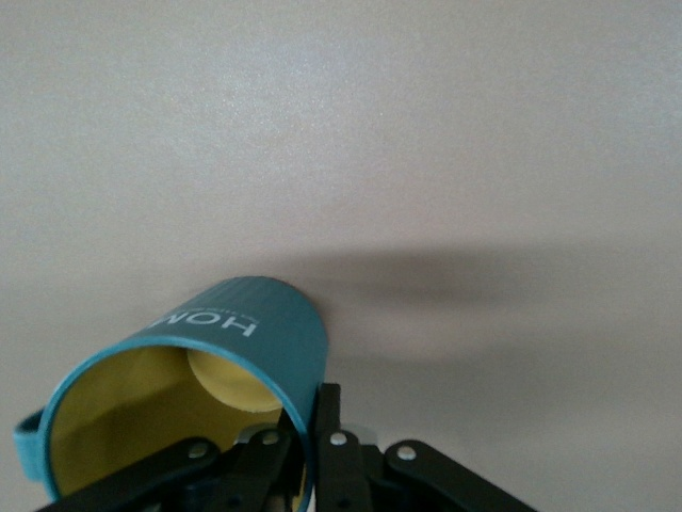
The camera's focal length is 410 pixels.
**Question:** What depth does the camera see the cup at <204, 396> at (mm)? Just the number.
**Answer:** 204

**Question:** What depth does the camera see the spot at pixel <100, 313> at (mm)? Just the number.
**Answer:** 213

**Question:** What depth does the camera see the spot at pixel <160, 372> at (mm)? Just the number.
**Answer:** 187

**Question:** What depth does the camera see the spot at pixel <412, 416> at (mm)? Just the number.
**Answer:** 217

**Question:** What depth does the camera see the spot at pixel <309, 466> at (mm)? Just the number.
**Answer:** 122

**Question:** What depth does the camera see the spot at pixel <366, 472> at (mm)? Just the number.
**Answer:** 107

